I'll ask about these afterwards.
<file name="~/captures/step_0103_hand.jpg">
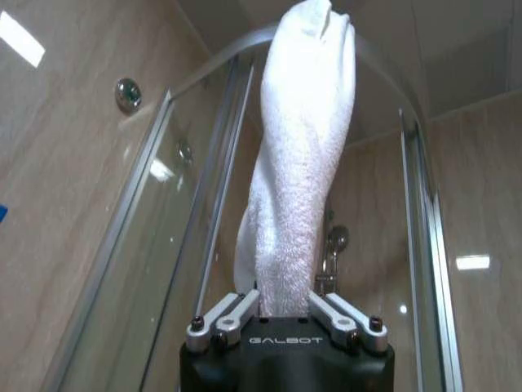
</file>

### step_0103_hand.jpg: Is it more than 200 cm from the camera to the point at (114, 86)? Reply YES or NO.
NO

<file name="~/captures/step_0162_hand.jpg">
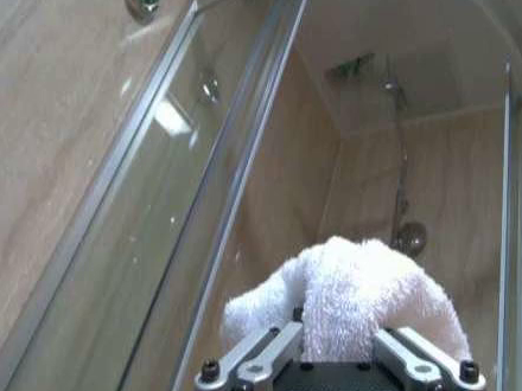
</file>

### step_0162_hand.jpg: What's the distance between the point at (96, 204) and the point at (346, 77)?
105.0 cm

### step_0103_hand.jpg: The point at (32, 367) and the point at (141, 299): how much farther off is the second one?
16.6 cm

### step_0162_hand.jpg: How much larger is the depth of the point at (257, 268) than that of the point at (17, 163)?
50.4 cm

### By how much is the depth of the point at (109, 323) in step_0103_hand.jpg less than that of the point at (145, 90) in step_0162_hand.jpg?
30.1 cm

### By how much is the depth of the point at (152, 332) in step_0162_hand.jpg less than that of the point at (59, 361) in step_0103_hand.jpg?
11.0 cm

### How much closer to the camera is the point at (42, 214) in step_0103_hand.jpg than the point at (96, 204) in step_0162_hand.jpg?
23.1 cm

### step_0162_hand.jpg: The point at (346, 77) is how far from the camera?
158.9 cm

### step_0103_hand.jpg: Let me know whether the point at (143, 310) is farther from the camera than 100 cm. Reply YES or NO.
NO

